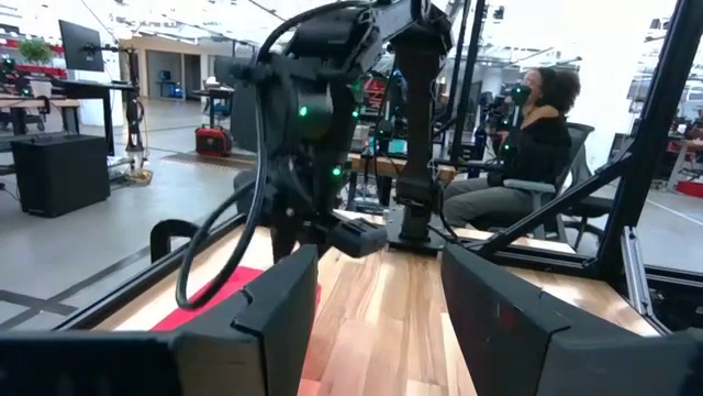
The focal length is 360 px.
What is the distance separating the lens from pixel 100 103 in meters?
3.876

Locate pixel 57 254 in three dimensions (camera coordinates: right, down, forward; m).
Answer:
(-1.917, 0.348, 2.274)

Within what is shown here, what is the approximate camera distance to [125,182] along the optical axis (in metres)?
3.830

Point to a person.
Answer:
[527, 155]

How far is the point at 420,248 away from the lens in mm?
706

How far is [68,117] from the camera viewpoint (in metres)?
3.404

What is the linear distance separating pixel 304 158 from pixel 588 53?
199.00 inches

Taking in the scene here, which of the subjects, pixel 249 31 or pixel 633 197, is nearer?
pixel 633 197

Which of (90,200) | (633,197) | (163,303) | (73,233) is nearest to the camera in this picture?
(163,303)

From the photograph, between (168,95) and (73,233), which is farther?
(168,95)

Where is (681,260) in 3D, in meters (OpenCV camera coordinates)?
(2.709, 0.490, 2.907)

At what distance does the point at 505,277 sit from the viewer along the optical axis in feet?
0.267

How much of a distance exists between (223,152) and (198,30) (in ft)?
5.417

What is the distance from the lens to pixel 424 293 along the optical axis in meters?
0.578

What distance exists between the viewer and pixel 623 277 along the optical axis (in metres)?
0.653

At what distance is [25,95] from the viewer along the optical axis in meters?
3.047

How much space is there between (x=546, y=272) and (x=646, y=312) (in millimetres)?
160

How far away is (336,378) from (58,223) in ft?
10.600
